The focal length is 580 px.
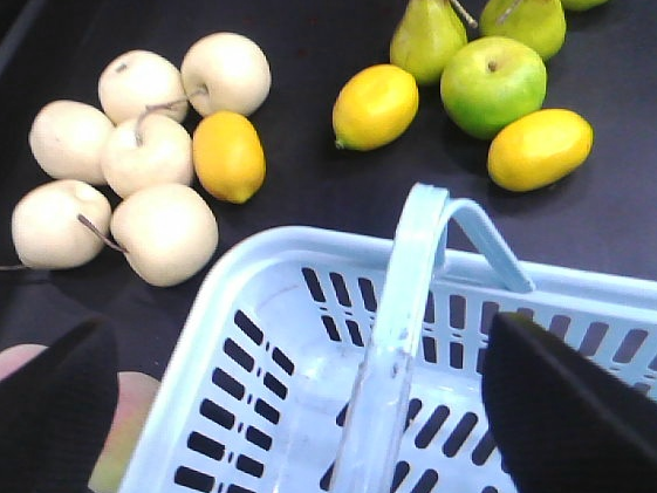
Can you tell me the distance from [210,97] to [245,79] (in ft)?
0.13

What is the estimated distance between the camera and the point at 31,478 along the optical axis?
0.08 m

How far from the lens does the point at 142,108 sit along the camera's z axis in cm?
53.0

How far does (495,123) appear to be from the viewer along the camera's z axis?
0.46 metres

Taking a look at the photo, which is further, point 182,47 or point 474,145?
point 182,47

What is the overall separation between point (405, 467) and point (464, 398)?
0.06m

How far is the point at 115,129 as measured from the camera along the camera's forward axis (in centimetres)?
51.4

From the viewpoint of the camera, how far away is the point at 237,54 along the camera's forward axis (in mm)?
524

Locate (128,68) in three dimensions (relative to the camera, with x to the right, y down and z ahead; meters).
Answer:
(-0.194, -0.172, 0.545)

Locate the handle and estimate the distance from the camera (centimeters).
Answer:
(394, 306), 18.5 centimeters

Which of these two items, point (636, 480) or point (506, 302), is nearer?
point (636, 480)

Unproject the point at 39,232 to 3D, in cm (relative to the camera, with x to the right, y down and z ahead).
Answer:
(-23.7, -1.1, 46.9)

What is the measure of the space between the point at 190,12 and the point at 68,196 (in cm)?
32.2

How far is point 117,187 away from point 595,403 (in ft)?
1.54

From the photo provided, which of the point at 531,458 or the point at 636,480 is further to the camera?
the point at 531,458

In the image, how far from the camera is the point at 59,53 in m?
0.64

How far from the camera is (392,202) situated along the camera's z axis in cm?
49.3

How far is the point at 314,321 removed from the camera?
39.5 cm
